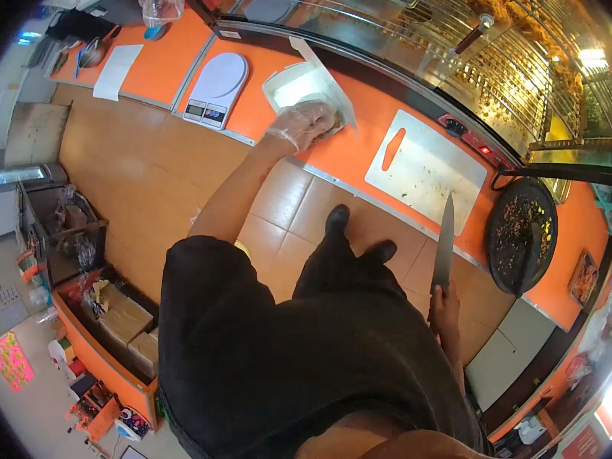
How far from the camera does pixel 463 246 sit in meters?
0.531

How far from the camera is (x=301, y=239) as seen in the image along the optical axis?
1.453m

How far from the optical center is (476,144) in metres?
0.426

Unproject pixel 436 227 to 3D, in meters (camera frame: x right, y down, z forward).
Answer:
(0.329, -0.006, 0.528)

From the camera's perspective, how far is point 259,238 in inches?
58.51

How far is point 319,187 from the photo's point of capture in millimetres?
1385

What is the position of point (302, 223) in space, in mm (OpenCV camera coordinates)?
(-23, -36, 1437)

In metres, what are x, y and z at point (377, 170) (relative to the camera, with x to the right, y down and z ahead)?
(0.166, -0.138, 0.519)

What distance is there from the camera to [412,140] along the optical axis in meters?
0.497

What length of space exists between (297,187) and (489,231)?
1.093 meters

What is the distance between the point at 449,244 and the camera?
46.8 cm

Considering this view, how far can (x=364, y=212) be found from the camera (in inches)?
53.34

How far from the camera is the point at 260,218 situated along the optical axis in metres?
1.460

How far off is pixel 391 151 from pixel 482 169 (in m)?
0.270
